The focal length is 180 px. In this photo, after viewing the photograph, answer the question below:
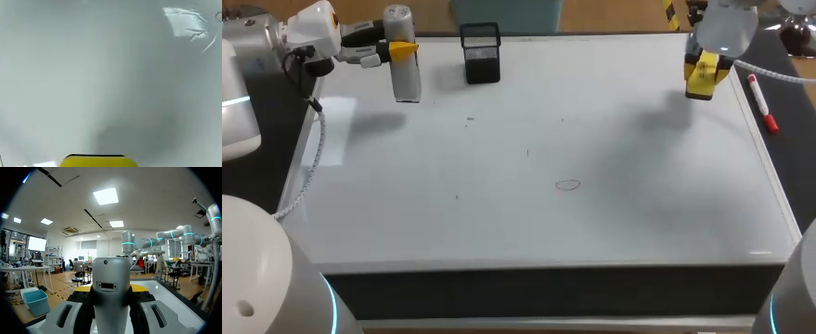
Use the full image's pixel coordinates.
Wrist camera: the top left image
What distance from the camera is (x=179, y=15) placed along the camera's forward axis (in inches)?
9.61

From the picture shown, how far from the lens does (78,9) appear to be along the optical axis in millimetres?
227

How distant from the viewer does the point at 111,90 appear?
0.20 meters

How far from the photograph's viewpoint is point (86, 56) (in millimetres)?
209

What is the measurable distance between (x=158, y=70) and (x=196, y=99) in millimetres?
60

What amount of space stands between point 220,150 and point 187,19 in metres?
0.19

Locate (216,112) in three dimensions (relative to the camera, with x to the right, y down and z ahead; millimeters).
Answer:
(140, 31, 211)

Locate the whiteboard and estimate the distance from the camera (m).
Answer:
(162, 107), 0.203 m

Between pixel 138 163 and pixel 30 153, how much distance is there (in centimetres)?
12.0

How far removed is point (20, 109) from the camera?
18.5 cm

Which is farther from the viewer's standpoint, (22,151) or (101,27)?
(101,27)

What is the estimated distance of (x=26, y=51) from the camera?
204 mm

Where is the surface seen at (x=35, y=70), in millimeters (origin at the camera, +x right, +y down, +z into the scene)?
(-87, -18, 198)

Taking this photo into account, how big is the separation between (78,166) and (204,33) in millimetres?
251

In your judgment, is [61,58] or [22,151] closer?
[22,151]

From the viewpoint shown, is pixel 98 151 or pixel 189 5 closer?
pixel 98 151

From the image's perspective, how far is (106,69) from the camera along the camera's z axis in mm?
207

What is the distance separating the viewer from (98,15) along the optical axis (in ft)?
0.74
